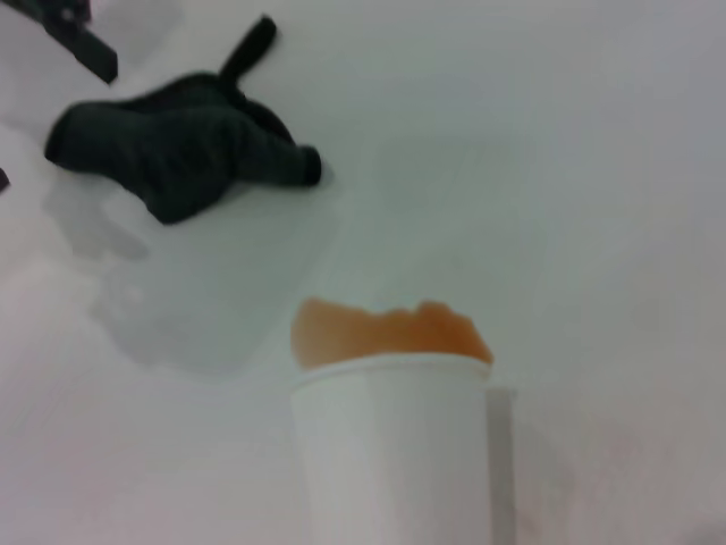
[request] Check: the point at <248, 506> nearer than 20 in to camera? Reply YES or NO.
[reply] YES
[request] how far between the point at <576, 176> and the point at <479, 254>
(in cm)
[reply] 6.1 cm
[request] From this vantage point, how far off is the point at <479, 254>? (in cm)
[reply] 31.1 cm
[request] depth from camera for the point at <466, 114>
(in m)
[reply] 0.350 m
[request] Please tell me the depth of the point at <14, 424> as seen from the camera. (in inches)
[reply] 12.0 in
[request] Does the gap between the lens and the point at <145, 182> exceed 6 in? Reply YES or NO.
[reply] YES
